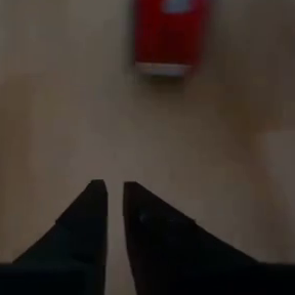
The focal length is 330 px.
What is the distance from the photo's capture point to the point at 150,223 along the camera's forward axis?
0.077 metres

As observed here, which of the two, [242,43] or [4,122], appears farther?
[242,43]

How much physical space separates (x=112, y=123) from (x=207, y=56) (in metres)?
0.068

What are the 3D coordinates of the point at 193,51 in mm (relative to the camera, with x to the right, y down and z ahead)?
(22, -47, 170)

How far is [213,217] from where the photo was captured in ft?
0.511

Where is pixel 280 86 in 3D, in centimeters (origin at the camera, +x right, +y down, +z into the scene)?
(6.8, -3.2, 18.7)

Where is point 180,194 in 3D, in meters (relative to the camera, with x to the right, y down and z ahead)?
(0.015, 0.022, 0.161)

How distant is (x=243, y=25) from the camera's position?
20.7cm

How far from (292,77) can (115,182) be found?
10.9cm

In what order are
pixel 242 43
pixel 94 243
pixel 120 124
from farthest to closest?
pixel 242 43 → pixel 120 124 → pixel 94 243

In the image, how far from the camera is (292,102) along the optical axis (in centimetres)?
18.2

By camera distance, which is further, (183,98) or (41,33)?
(41,33)

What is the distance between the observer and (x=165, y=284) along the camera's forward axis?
69 mm

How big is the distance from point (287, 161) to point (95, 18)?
5.57 inches

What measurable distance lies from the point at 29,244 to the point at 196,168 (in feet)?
0.286

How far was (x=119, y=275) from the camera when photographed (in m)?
0.144

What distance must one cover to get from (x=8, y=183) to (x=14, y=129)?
3.2 centimetres

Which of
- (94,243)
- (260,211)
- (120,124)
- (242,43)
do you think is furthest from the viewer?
(242,43)

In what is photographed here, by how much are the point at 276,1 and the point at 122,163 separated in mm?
140

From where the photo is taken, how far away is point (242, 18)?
21.0 cm

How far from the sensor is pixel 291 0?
21.5cm

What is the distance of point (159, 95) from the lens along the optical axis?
0.186 m

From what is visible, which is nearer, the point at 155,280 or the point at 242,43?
the point at 155,280
